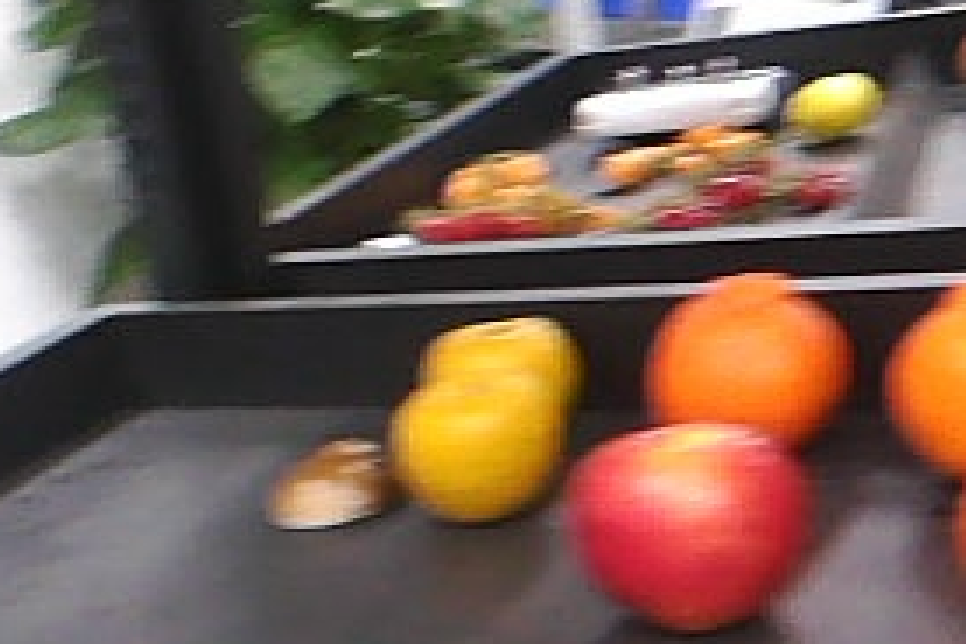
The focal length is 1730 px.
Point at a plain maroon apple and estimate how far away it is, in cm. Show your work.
Location: (691, 512)
Edge pixels: (572, 528), (810, 528)
Apparent span = 810 - 572 = 238 px
Real span: about 10.0 cm
Distance = focal length * real span / apparent span = 1730 * 10.0 / 238 = 72.7 cm
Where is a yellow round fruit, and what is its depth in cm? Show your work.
Location: (474, 435)
Edge pixels: (390, 446), (561, 446)
Apparent span = 561 - 390 = 171 px
Real span: about 9.0 cm
Distance = focal length * real span / apparent span = 1730 * 9.0 / 171 = 91.1 cm
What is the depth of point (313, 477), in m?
0.96
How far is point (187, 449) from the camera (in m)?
1.10
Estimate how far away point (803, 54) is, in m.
1.68
